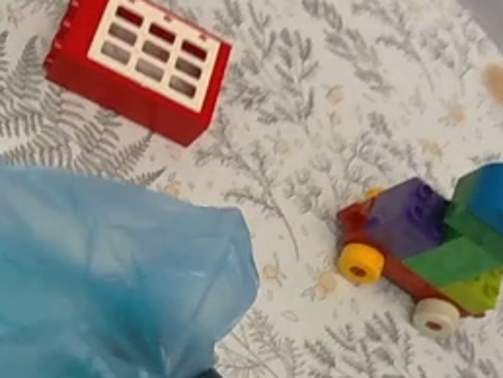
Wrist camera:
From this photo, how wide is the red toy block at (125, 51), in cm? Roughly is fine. About 7 cm.
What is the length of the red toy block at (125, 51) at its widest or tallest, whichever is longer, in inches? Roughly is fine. About 4 in.
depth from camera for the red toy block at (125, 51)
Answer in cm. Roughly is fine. About 44 cm.
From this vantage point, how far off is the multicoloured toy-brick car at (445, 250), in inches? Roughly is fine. About 18 in.
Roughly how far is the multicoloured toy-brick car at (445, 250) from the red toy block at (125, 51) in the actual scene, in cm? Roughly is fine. About 22 cm.
